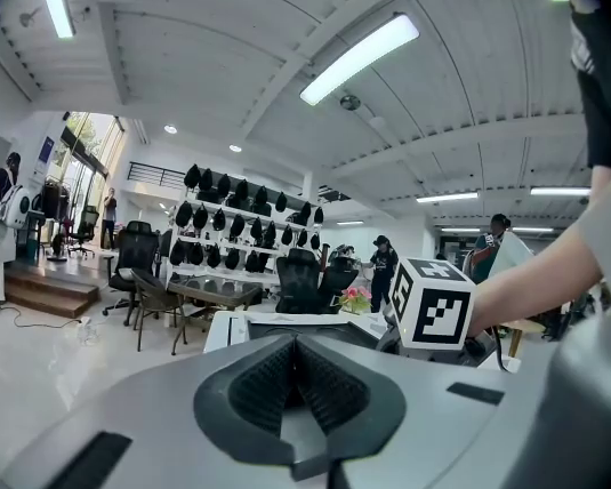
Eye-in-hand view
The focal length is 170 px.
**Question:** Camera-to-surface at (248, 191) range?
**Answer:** 2.02 m.

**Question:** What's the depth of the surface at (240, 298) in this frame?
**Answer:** 1.16 m.

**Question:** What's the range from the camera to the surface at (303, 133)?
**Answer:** 2.37 m.

